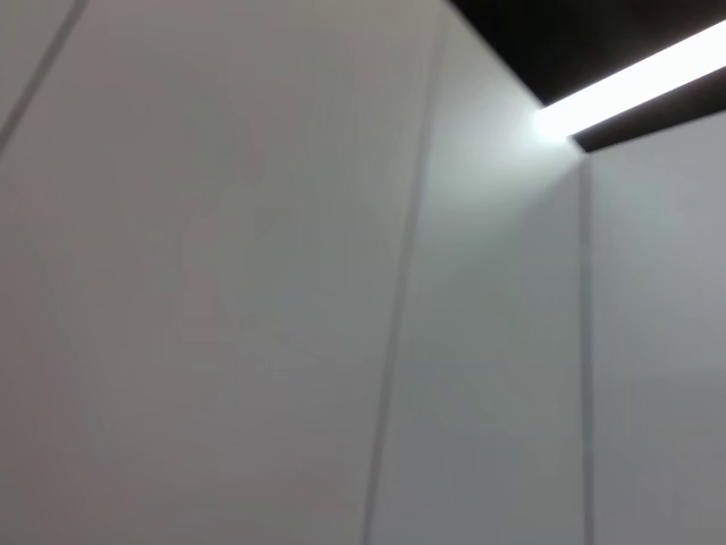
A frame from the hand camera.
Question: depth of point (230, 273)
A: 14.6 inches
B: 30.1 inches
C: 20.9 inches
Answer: C

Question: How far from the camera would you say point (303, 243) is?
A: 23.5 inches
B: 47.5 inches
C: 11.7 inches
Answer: A

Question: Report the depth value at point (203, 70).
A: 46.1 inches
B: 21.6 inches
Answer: B

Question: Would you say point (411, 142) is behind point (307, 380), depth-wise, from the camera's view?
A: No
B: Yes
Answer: B

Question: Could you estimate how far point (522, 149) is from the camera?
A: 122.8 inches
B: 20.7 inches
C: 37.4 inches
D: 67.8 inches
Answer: C

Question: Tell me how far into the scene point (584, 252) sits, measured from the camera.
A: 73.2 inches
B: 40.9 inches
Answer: B

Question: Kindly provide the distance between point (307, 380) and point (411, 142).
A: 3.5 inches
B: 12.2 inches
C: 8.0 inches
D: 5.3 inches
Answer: B

